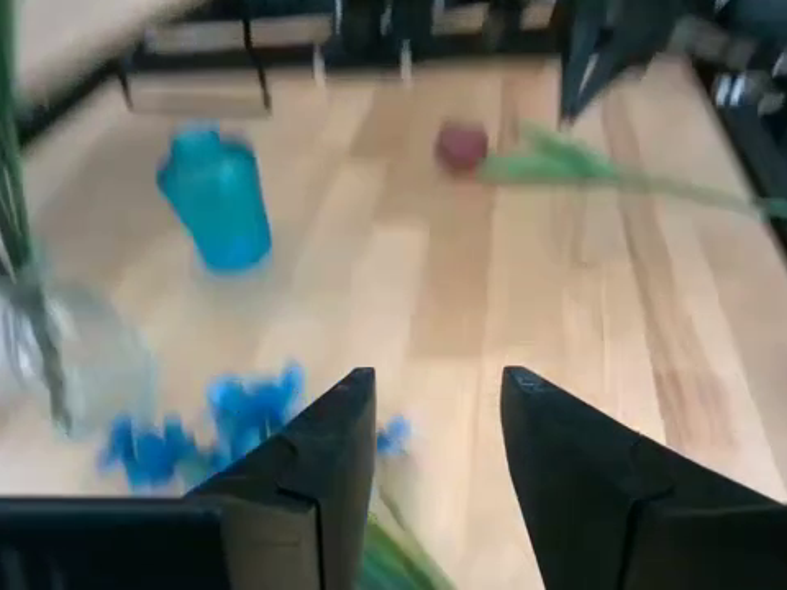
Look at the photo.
[request] If I'm looking through this camera, how far away is the blue vase in cm? Return JSON.
[reply] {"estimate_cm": 35.3}
[request] open gripper how much for the blue vase in cm? Return JSON.
[reply] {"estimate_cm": 6.3}
[request] How long is the blue vase in cm? Return JSON.
[reply] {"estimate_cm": 10.5}
